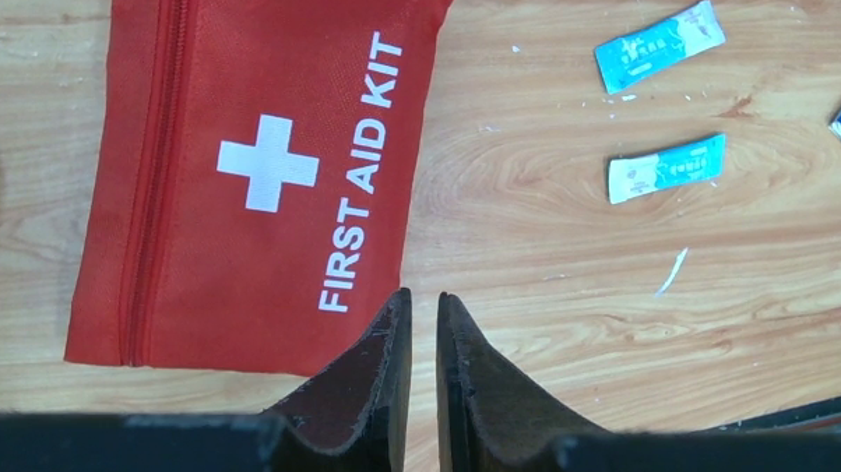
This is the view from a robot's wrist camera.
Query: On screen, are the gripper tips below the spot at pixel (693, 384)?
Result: no
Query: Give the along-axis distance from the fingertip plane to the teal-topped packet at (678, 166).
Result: 15.8 cm
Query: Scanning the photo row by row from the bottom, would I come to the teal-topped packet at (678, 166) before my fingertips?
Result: no
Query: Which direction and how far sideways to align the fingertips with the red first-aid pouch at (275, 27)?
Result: 5.4 cm left
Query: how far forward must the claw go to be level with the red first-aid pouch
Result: 11.5 cm
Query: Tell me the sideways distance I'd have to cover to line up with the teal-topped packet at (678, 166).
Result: 13.8 cm right
